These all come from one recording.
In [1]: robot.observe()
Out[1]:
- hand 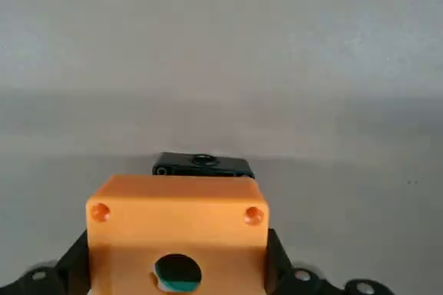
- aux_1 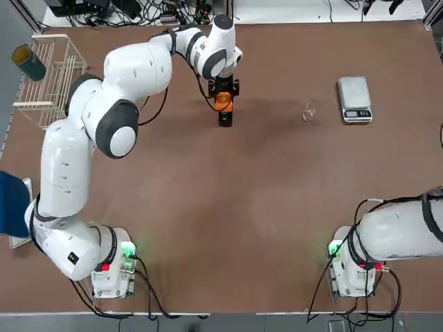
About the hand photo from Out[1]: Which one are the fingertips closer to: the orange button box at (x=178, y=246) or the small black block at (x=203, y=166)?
Looks like the orange button box.
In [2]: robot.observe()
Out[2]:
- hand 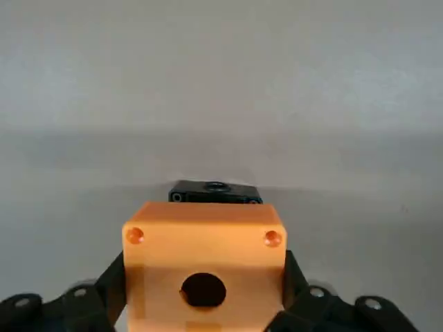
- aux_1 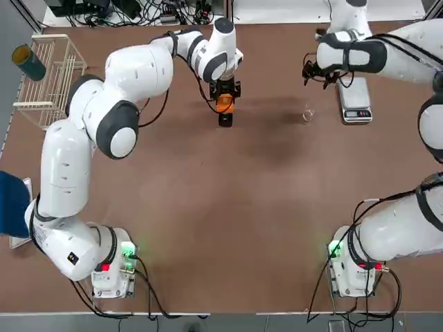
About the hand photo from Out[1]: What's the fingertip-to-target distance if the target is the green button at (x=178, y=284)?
Something like 0.029 m.
